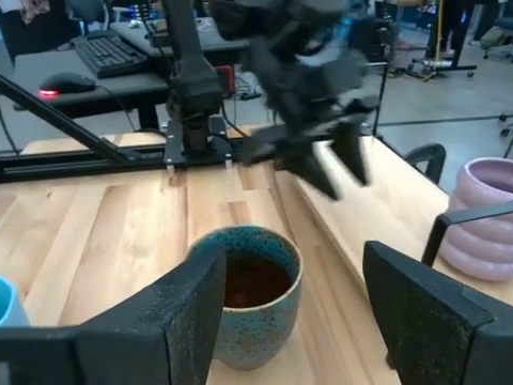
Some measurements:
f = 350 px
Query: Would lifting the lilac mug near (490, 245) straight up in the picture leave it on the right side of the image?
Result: yes
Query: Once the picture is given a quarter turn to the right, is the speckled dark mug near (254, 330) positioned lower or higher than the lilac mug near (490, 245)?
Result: higher
